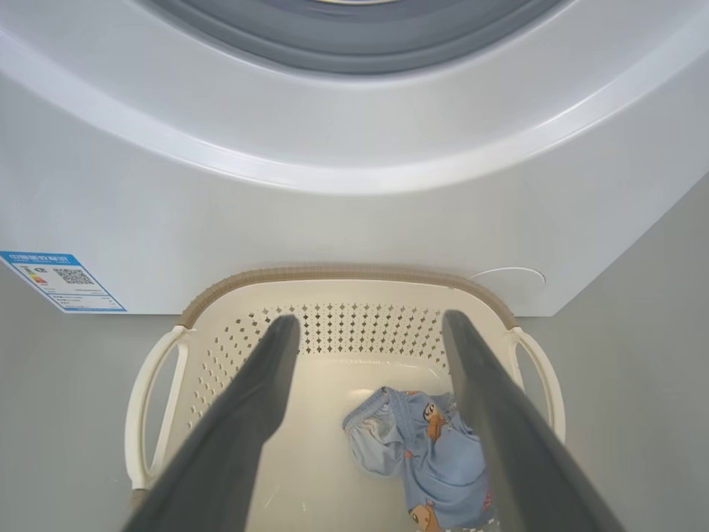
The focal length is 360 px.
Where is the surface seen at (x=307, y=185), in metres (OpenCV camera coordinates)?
(-0.034, -0.059, 0.267)

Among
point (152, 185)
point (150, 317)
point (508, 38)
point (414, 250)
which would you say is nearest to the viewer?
point (508, 38)

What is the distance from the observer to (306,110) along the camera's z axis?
23.1cm

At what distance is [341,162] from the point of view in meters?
0.264

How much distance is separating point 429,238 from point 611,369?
29.7 centimetres

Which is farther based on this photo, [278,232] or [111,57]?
[278,232]

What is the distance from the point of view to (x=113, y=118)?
0.221 meters

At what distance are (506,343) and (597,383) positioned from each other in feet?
0.626

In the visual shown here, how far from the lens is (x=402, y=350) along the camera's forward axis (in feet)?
1.376

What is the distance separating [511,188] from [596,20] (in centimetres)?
11.6

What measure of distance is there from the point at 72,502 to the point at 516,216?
464 millimetres

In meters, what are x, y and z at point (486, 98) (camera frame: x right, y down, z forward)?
(0.085, -0.108, 0.224)

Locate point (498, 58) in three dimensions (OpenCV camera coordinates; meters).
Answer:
(0.086, -0.123, 0.205)

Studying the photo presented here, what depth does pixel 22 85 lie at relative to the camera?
193 mm

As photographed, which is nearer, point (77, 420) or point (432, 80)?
point (432, 80)

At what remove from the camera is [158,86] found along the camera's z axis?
0.700 ft

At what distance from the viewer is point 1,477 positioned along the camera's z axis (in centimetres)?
33.8

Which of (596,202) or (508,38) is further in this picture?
(596,202)

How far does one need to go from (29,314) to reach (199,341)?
27.0 centimetres

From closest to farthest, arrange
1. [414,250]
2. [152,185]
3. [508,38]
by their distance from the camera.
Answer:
[508,38]
[152,185]
[414,250]

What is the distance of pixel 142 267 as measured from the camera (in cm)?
34.6

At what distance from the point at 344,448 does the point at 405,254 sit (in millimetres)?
211

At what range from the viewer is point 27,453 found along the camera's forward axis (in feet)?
1.150
